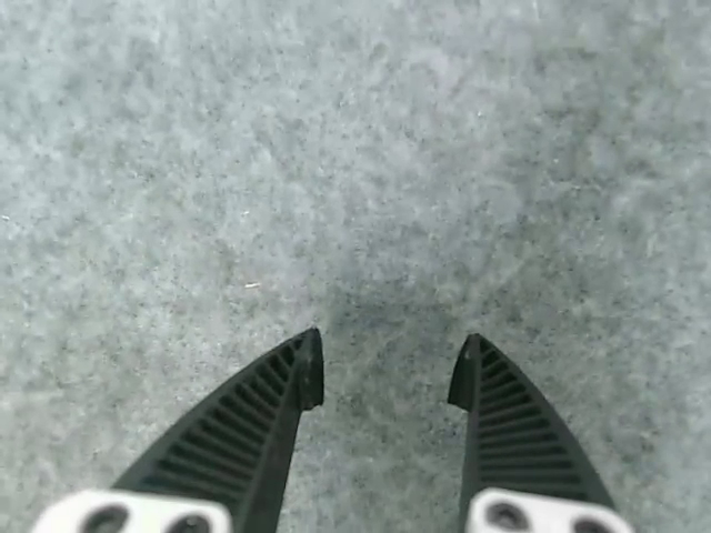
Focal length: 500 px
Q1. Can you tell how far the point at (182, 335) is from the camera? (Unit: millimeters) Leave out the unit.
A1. 143

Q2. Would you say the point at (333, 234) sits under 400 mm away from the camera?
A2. Yes

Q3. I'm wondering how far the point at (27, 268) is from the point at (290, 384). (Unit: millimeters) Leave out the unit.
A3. 95

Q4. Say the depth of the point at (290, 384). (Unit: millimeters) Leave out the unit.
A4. 106

